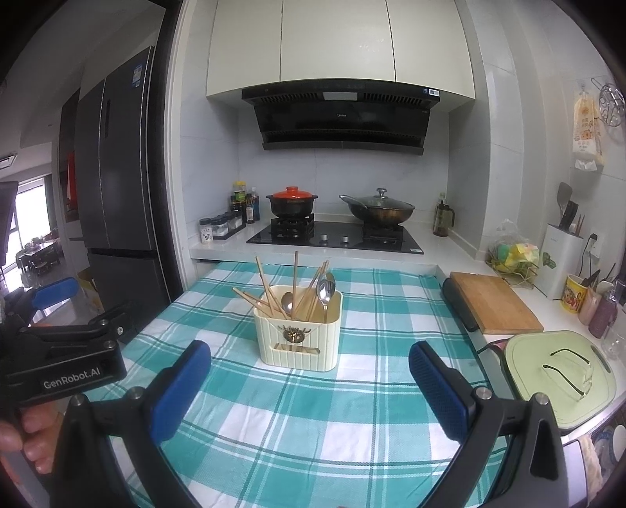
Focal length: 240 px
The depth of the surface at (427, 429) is thirty centimetres.
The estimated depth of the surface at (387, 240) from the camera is one hundred two centimetres.
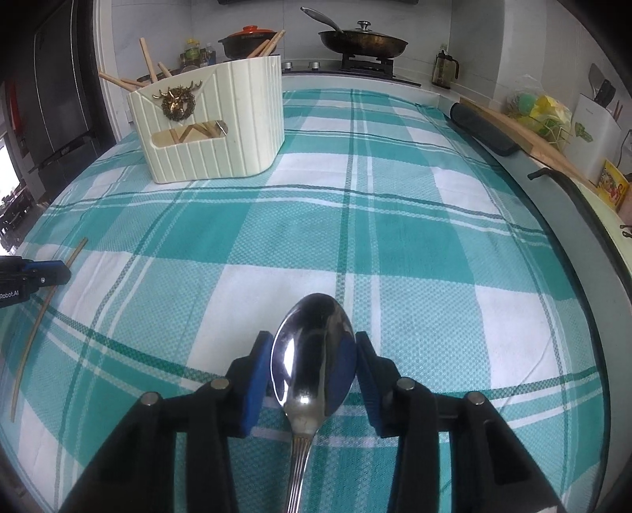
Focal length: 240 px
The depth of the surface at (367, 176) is twenty-three centimetres.
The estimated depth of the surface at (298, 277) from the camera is fifteen centimetres.
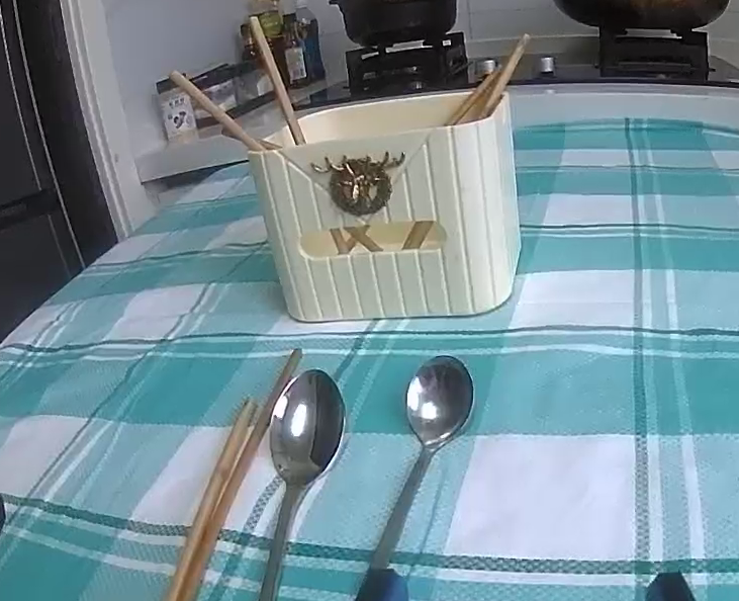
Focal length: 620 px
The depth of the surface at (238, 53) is one hundred twenty-nine centimetres.
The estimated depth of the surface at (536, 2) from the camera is one hundred twenty-two centimetres.
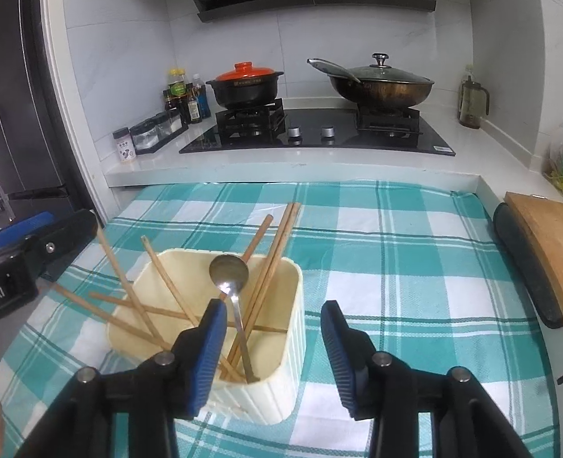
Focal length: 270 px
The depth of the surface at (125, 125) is seventy-eight centimetres.
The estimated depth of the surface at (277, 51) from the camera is ninety-two centimetres.
